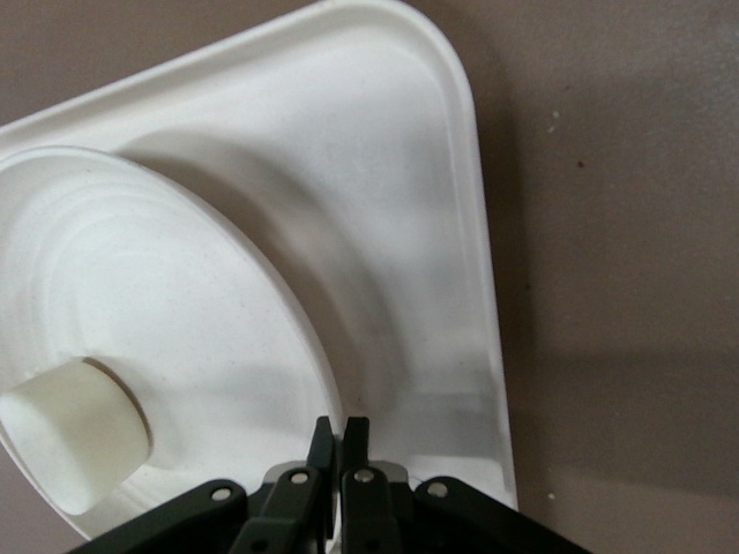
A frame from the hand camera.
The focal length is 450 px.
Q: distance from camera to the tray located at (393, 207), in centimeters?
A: Estimated at 13.9 cm.
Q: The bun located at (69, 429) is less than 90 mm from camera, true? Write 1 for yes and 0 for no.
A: 0
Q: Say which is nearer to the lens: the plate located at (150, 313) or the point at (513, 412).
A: It looks like the point at (513, 412) is nearer.
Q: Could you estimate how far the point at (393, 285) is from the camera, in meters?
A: The depth is 0.148 m.
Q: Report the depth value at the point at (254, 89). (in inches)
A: 5.7 in, roughly.
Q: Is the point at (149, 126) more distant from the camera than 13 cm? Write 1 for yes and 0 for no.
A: 1
